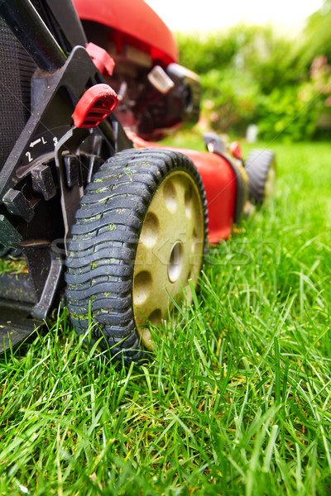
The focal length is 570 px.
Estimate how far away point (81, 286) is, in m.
0.476
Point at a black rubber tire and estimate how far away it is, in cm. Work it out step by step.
Pixel: (117, 243)
Edges: (93, 339), (140, 149)
Size in the image = √((140 − 93)² + (339 − 149)²) = 196 px
True size ≈ 16.3 cm
Depth = focal length × true size ÷ size in the image = 570 × 16.3 ÷ 196 = 47.4 cm
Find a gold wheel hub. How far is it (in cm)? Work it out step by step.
Pixel: (167, 250)
Edges: (144, 343), (185, 173)
Size in the image = √((185 − 144)² + (343 − 173)²) = 175 px
True size ≈ 16.6 cm
Depth = focal length × true size ÷ size in the image = 570 × 16.6 ÷ 175 = 54.1 cm
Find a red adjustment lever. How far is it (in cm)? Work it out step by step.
Pixel: (94, 106)
Edges: (75, 126), (112, 88)
Size in the image = √((112 − 75)² + (126 − 88)²) = 53 px
True size ≈ 4.4 cm
Depth = focal length × true size ÷ size in the image = 570 × 4.4 ÷ 53 = 47.3 cm
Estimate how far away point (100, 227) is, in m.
0.475
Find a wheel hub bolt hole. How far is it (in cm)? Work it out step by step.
Pixel: (175, 262)
Edges: (172, 282), (179, 241)
Size in the image = √((179 − 172)² + (282 − 241)²) = 42 px
True size ≈ 4.1 cm
Depth = focal length × true size ÷ size in the image = 570 × 4.1 ÷ 42 = 55.6 cm
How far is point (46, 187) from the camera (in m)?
0.475
